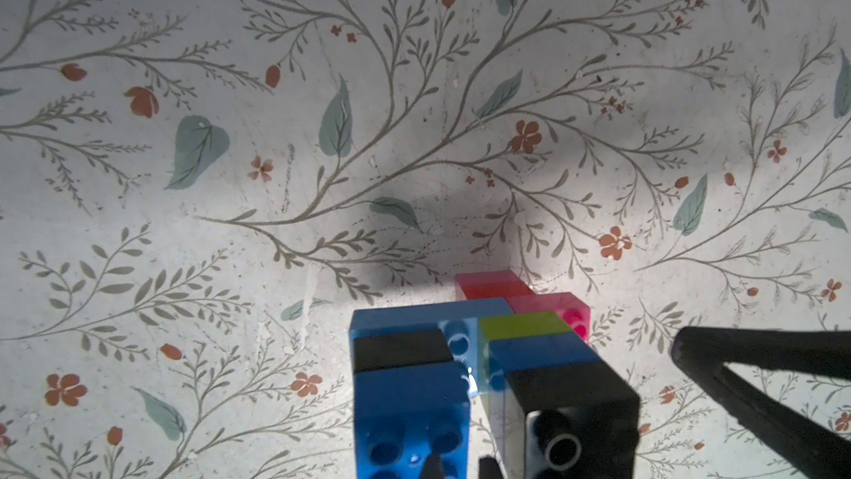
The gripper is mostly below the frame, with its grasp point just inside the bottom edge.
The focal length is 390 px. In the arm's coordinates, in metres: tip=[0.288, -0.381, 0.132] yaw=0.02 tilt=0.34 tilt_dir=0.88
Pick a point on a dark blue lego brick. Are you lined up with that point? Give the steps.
Dark blue lego brick: at (412, 405)
Where the gripper would land: (462, 443)
Offset right in the image ≈ -0.013 m
Offset up in the image ≈ 0.011 m
Image right, in the arm's axes = (cos(yaw), sin(yaw)) = (cos(0.02), sin(0.02)) = (1.000, 0.020)
Image up, in the arm's axes = (-sin(yaw), cos(yaw)) = (-0.020, 1.000)
Move = offset right · image right + offset up · image up = -0.013 · (1.000, 0.020) + 0.011 · (-0.020, 1.000) = (-0.013, 0.011) m
Goal = tip + move = (0.288, -0.381) + (-0.013, 0.011) = (0.275, -0.370) m
Distance to move = √((-0.013)² + 0.011²) = 0.017 m
Lined up (within 0.02 m)? 0.017 < 0.02, so yes
